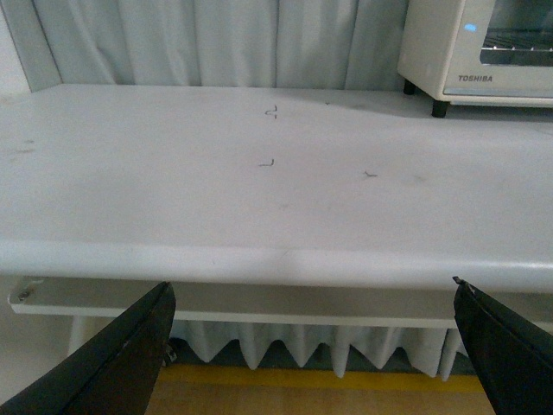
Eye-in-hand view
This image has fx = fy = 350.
Say the depth of the surface at <93, 371>. A rough figure will do. Reply in plain English. Answer: Maybe 66 millimetres.
Work out how much farther the surface at <339, 143> lies from the camera than the surface at <392, 255> does. A rough figure will do. Reply in plain English. Answer: Just about 186 millimetres.
What's the as-the-crow-flies distance from the surface at <339, 143> to the surface at <65, 258>? A rough figure will do. Reply in plain English. Answer: Looks like 322 millimetres.
Pick the farther one: the surface at <269, 156> or the surface at <262, 185>. Reply in plain English. Answer: The surface at <269, 156>, it's more distant.
Find the real distance, not the image one, between the surface at <93, 371> and the surface at <392, 255>. A rough figure will do. Reply in plain English. Answer: 218 millimetres or so.
distance camera the surface at <420, 201>
A rough figure will do. Reply in plain English. Answer: Close to 311 millimetres.
Estimate depth: the surface at <65, 258>. A rough figure will do. Reply in plain English. Answer: The camera is 249 millimetres from the surface at <65, 258>.
